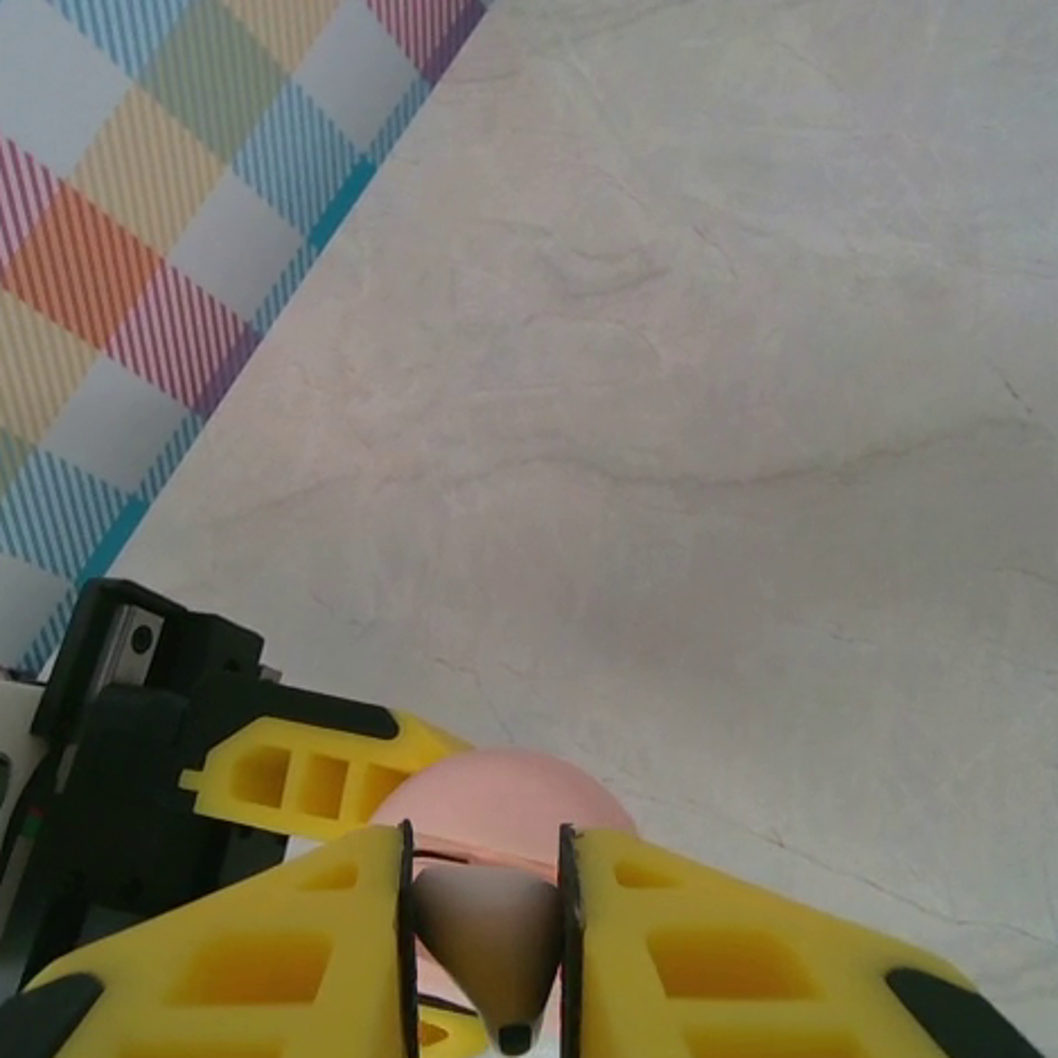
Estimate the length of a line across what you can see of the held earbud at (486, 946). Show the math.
Actual size ≈ 1.6 cm
Endpoints: (486, 865), (486, 1029)
Apparent size = 1029 − 865 = 164 px
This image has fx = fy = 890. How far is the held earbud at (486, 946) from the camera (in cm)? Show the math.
Distance = focal length × actual size / apparent size = 890 × 1.6 / 164 = 8.7 cm
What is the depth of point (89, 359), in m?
0.678
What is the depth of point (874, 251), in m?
0.400
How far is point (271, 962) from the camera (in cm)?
6.9
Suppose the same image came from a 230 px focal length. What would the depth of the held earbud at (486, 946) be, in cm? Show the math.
Distance = focal length × actual size / apparent size = 230 × 1.6 / 164 = 2.2 cm
